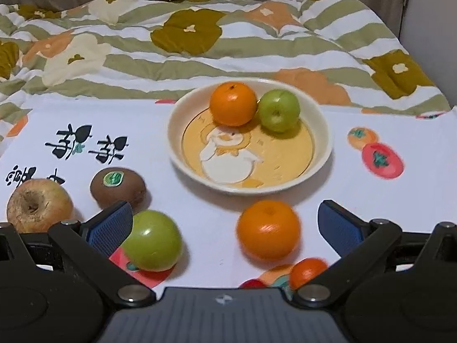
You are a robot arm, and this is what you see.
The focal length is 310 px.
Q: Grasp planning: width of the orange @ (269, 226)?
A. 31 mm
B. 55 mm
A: B
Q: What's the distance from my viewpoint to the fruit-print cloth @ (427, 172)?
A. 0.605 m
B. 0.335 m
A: B
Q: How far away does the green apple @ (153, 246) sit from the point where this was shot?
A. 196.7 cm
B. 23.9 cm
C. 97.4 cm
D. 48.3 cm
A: B
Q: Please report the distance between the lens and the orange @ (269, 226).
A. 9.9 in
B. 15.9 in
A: A
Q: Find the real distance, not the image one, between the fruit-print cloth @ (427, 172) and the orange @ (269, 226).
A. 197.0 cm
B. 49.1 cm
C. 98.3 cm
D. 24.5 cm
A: D
